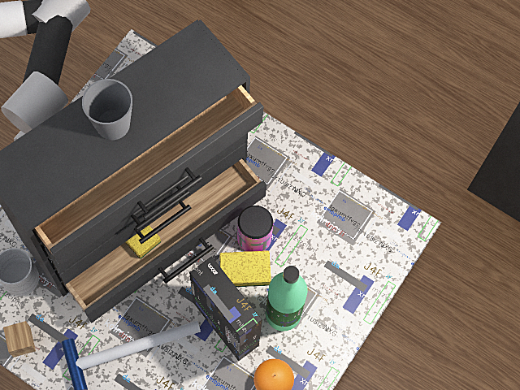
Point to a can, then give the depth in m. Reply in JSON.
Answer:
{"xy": [254, 228], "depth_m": 2.162}

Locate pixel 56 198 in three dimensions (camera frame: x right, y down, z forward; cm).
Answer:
(-35.7, 0.6, 183.1)

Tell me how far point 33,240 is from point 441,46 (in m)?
2.032

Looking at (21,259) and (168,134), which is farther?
(21,259)

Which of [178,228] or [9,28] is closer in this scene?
[9,28]

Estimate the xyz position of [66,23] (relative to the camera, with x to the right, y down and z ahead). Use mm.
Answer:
(-394, -349, 2122)

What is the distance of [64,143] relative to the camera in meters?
1.869

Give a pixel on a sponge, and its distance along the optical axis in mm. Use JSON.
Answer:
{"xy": [247, 267], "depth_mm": 2212}

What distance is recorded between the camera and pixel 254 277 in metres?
2.205

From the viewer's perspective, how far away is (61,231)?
189.5 cm

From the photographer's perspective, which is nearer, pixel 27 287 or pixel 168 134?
pixel 168 134

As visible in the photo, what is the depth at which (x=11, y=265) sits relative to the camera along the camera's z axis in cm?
222.9

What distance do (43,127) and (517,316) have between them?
6.030 ft

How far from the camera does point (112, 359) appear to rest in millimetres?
2152

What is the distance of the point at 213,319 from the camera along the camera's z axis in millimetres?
2117

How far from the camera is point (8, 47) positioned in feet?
11.398

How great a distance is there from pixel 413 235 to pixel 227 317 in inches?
20.60

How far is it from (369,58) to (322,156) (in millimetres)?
1236

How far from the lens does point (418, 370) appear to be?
3.132 m
